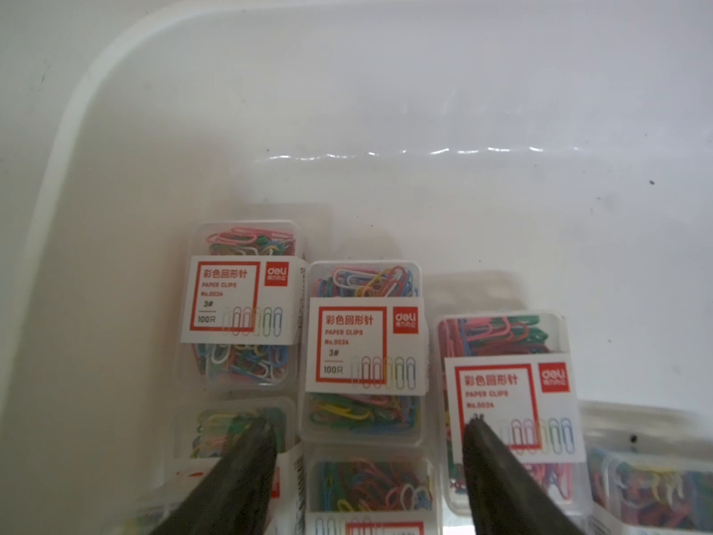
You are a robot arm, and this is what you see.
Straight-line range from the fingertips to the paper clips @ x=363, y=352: 3 cm.
